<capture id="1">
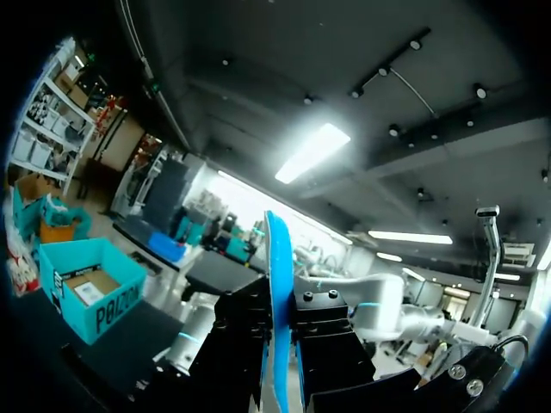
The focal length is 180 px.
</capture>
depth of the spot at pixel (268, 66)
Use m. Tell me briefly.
The depth of the spot at pixel (268, 66) is 1.74 meters.

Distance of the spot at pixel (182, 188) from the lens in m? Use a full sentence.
Measured from the camera, the spot at pixel (182, 188) is 1.79 meters away.

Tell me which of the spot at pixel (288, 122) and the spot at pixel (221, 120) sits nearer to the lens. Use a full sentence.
Of the two, the spot at pixel (288, 122) and the spot at pixel (221, 120), the one nearest the camera is the spot at pixel (288, 122).

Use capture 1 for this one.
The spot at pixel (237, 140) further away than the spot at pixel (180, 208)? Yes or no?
Yes.

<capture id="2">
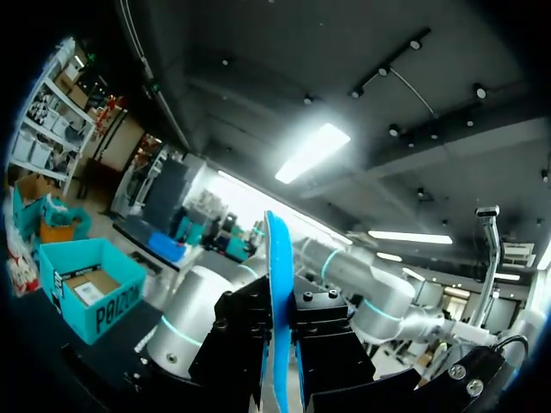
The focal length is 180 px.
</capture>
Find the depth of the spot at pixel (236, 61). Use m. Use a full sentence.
From where the picture was taken, the spot at pixel (236, 61) is about 1.77 meters away.

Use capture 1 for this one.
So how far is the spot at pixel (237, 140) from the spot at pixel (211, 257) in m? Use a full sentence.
The spot at pixel (211, 257) lies at a distance from the spot at pixel (237, 140) of about 2.74 meters.

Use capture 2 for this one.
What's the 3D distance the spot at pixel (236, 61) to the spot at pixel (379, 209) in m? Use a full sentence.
The Euclidean distance from the spot at pixel (236, 61) to the spot at pixel (379, 209) measures 3.77 meters.

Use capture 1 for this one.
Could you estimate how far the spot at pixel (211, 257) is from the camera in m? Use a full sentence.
The camera sees the spot at pixel (211, 257) at a depth of 2.15 meters.

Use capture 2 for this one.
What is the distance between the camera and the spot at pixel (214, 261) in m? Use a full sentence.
The range from the camera to the spot at pixel (214, 261) is 2.02 meters.

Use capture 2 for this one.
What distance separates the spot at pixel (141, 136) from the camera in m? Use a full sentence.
Measured from the camera, the spot at pixel (141, 136) is 3.32 meters away.

